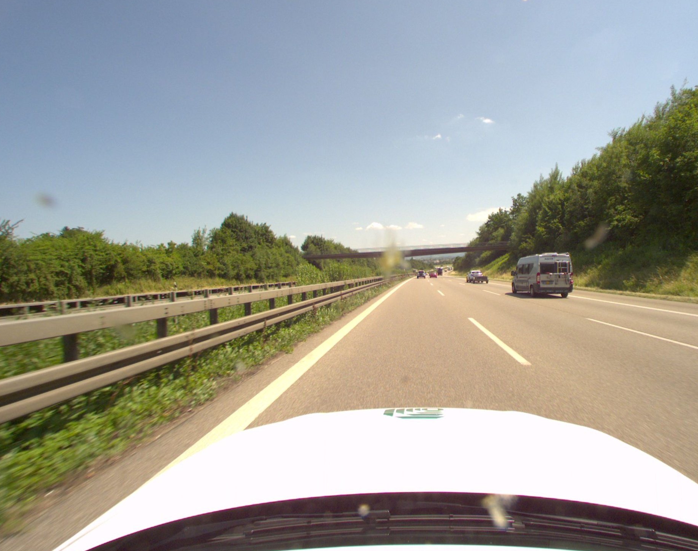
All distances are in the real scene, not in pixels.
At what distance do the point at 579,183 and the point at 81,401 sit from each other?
6348 cm

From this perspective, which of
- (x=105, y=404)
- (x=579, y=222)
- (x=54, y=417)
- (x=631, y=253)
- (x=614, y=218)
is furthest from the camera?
(x=579, y=222)

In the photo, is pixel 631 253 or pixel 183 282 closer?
pixel 631 253

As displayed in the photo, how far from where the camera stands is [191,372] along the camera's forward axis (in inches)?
219

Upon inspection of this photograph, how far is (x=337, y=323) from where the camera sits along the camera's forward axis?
1114 centimetres

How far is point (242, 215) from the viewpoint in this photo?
63.3 meters

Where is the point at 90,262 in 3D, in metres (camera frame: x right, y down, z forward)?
(-19.59, -1.01, 32.40)

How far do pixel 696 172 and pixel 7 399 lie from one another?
32.7 metres

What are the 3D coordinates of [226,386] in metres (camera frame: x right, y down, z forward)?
(-1.54, 1.44, 5.18)

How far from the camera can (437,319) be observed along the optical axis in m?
11.1

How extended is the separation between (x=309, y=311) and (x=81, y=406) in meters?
7.37

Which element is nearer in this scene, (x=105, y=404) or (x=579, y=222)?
(x=105, y=404)

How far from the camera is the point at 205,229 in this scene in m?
52.5

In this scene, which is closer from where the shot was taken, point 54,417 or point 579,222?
point 54,417

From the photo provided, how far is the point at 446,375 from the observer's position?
5.11m

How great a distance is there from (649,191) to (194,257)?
48587mm

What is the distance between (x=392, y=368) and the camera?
5.66 meters

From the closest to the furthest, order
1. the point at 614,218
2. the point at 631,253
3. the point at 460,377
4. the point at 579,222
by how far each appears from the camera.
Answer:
the point at 460,377, the point at 631,253, the point at 614,218, the point at 579,222

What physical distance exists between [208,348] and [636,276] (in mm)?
28029

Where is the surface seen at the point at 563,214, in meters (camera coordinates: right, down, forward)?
(32.13, -8.94, 50.18)

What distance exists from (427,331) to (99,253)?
31652 mm

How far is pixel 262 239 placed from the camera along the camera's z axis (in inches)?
2730

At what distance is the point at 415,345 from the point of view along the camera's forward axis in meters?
7.34
